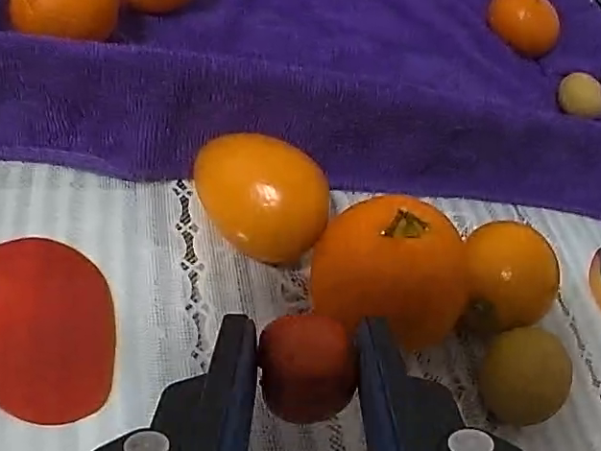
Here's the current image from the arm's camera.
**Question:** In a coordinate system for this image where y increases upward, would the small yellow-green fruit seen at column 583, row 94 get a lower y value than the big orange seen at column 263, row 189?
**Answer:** no

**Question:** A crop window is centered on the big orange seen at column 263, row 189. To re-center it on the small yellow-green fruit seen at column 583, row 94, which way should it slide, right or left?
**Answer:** right

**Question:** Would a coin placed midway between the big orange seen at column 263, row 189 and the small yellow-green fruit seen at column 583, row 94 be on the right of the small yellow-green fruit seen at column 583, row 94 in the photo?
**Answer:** no

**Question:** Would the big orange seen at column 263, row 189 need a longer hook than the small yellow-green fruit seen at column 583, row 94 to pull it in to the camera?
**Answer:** no

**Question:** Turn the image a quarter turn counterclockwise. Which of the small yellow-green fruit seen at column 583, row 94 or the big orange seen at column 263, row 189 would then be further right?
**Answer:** the big orange

